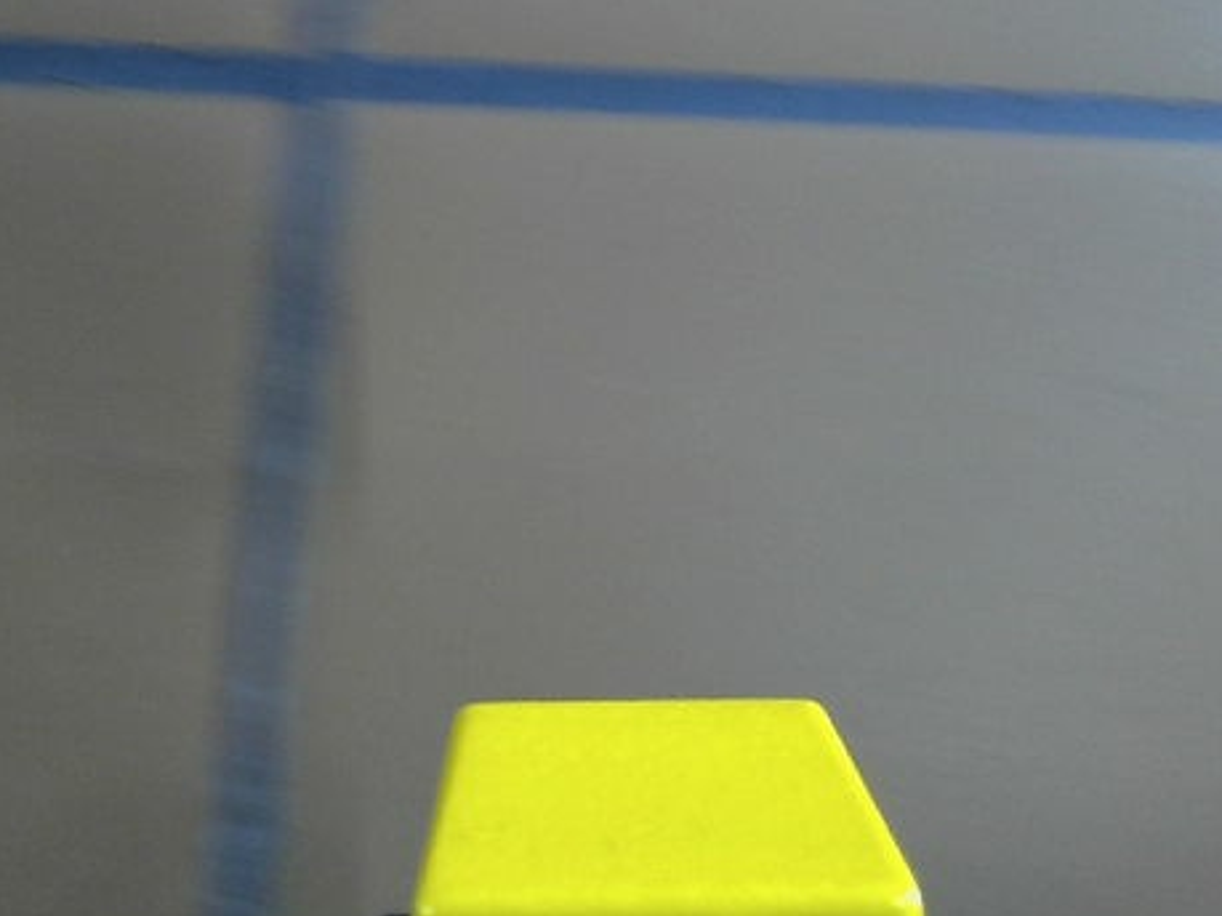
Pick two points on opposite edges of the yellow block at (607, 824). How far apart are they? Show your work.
Real size ≈ 4.9 cm
Opposite edges: (435, 824), (885, 824)
Size in pixels = 885 − 435 = 450 px
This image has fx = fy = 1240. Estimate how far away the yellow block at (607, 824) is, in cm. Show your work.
Depth = focal length × real size / size in pixels = 1240 × 4.9 / 450 = 13.5 cm
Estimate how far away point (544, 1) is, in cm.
26.8
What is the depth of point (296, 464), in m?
0.268
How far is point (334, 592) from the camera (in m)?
0.271
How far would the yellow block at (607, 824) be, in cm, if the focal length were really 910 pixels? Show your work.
Depth = focal length × real size / size in pixels = 910 × 4.9 / 450 = 9.9 cm
